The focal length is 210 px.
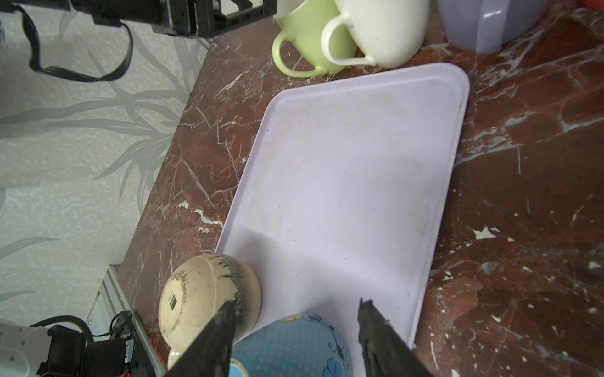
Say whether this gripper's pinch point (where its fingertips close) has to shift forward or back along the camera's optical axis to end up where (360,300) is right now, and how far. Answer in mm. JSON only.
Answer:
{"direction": "forward", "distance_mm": 104}

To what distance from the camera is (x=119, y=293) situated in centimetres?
52.7

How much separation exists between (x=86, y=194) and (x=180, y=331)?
1.923 ft

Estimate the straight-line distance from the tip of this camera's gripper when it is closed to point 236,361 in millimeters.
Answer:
75

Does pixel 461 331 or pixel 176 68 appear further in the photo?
pixel 176 68

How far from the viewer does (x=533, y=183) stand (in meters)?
0.155

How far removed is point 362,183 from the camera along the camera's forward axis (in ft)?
0.758

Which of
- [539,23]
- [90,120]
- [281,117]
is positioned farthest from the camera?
[90,120]

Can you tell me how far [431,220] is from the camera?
183mm

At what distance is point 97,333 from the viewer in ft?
1.772

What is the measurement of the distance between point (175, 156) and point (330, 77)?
0.462 m

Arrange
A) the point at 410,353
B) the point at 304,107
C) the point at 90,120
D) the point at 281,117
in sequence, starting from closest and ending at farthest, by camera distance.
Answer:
the point at 410,353 → the point at 304,107 → the point at 281,117 → the point at 90,120

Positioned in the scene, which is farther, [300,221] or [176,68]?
[176,68]

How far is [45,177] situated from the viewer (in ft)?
1.671

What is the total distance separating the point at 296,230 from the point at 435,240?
0.147 m

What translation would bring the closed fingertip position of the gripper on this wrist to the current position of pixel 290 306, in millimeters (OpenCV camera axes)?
(-3, 72, 145)

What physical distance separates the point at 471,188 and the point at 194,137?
1.796ft

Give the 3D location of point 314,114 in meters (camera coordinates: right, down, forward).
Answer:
(0.030, -0.101, 0.304)

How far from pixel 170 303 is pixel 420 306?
236 mm

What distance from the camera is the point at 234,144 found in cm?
41.5

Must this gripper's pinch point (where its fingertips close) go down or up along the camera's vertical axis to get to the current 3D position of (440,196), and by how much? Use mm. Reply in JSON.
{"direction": "up", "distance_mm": 45}

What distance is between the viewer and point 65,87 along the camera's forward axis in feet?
1.671

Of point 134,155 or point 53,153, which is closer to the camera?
point 53,153

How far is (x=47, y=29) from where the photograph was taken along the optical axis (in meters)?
0.476

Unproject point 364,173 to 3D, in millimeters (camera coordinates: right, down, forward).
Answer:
(77, -17, 233)

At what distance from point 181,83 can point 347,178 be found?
69.6 centimetres

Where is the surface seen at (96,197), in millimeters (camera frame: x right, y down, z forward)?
(-542, 18, 583)
